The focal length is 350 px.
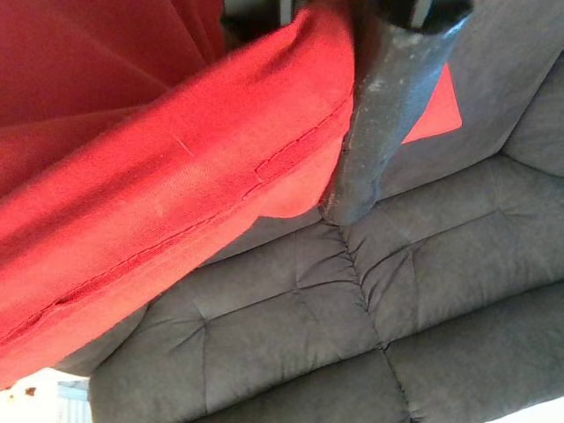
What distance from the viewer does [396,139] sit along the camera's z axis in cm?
6.4

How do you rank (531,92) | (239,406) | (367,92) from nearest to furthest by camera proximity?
(367,92) → (531,92) → (239,406)

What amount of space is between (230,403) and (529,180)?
2.937ft

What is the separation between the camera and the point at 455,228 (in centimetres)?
83.5

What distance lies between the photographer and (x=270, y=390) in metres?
0.806

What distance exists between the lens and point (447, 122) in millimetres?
83

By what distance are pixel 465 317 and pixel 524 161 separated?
414 mm

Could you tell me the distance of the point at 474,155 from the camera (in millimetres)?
825

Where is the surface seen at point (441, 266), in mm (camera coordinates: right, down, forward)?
(373, 121, 822)

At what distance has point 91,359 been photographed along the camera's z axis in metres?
0.821

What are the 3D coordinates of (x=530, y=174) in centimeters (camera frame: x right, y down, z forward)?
(60.4, -10.1, 83.9)

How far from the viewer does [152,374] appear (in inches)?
31.88

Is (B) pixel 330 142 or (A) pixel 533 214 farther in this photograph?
(A) pixel 533 214

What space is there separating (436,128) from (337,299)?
79.8cm

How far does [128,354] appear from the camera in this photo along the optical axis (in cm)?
83.0

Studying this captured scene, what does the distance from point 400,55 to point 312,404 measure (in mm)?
843

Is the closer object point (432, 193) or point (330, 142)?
point (330, 142)

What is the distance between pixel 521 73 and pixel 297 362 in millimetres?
752

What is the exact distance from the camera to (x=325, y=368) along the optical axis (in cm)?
81.2

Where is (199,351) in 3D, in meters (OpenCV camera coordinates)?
(-0.203, 0.323, 0.824)

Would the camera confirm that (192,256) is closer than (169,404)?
Yes

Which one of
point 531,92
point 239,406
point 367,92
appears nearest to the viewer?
point 367,92

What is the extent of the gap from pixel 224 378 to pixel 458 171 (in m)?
0.764
